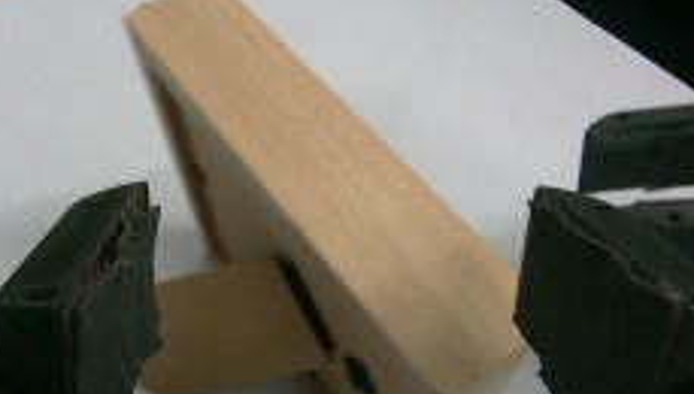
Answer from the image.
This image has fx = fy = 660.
> need distance point (62, 277) to point (16, 180)
In centimeters, please. Digits only.
20.9
> What's the range from the camera to point (240, 340), in centimeters? Digits only.
17.6
> Which has the larger distance to the camera, point (7, 59) or point (289, 113)?
point (7, 59)
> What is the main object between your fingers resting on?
The wooden frame-like object is resting on a white surface.
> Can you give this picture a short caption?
Propped-up wooden frame between dark gripper fingers
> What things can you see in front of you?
A wooden frame-like object with a flat brown support, a white surface, dark gripper fingers
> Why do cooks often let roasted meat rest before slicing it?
Resting helps the meat hold on to its juices when it is cut.
> Next: depth of point (513, 204) minus depth of the flat wooden leg at pixel (228, 331). In centimeters, please. Digits only.
17.3
